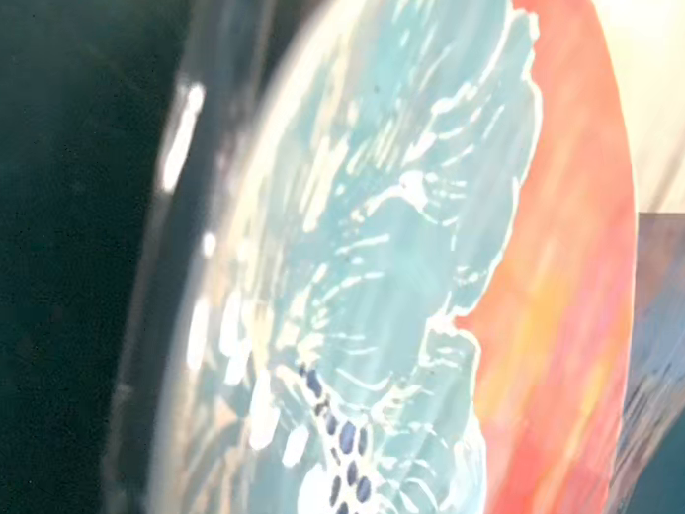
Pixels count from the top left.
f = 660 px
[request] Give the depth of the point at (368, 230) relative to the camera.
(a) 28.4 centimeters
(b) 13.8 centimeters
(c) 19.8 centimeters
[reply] b
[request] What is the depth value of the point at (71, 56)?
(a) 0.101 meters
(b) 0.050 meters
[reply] a
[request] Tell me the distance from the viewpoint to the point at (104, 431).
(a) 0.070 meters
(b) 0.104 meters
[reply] b
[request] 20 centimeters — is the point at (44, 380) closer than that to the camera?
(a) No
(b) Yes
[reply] b
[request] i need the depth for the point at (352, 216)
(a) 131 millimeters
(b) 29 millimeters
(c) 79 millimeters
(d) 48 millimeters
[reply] a
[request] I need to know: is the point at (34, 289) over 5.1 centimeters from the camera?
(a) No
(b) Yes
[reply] b
